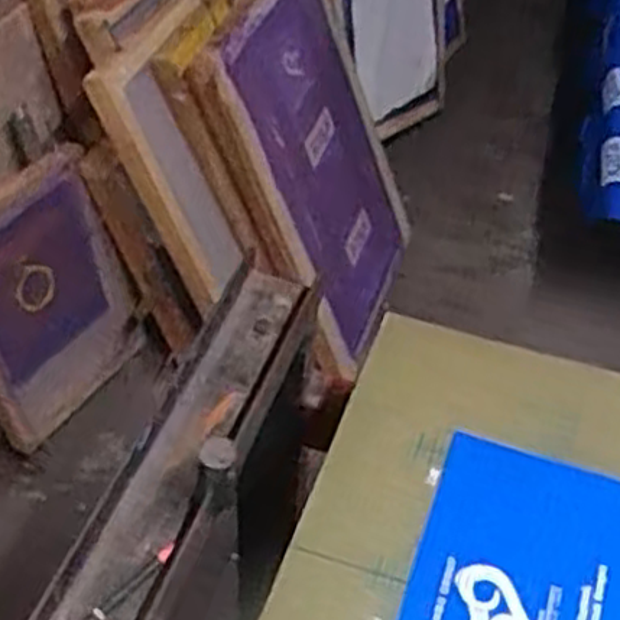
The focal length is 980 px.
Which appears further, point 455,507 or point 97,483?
point 97,483

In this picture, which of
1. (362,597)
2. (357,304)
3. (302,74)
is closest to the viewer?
(362,597)

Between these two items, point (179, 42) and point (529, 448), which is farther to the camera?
point (179, 42)

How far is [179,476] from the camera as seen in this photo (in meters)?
0.63

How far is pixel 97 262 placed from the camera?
1500mm

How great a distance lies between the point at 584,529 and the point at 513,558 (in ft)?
0.18

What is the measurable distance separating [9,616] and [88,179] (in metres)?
0.66

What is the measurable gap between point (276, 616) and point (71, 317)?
0.95 metres

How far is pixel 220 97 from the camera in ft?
4.40

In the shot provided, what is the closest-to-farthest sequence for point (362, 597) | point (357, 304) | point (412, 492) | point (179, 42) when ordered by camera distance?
point (362, 597) → point (412, 492) → point (179, 42) → point (357, 304)

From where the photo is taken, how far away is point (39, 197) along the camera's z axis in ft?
4.59

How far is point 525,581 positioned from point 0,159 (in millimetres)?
1018

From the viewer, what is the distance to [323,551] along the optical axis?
62.1 cm

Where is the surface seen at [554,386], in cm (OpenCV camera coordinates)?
(17.7, 5.6, 71.3)

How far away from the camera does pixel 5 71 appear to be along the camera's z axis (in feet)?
4.53

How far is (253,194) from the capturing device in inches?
56.18

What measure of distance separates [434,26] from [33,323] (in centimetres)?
104.3

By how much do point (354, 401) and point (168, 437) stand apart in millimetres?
142

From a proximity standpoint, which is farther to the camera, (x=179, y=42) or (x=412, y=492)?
(x=179, y=42)

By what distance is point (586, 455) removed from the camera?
0.68 meters

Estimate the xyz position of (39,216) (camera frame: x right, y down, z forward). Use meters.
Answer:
(-0.388, -0.135, 1.398)

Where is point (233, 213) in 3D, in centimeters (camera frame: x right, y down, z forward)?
(-11.5, -14.5, 145.9)

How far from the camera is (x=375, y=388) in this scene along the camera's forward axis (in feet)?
2.38
